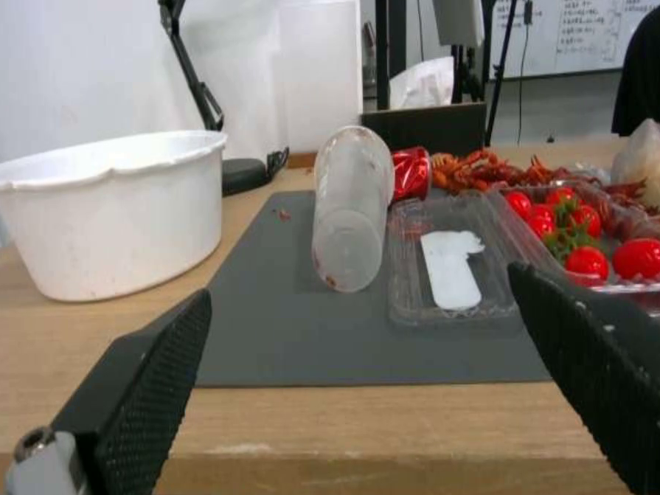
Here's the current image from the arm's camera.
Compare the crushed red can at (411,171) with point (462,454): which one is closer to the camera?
point (462,454)

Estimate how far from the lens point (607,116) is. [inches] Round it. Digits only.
102

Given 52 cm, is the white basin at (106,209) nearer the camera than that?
yep

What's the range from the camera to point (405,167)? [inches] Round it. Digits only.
18

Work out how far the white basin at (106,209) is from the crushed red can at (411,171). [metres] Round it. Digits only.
0.32

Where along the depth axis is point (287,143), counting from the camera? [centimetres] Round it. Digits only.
79

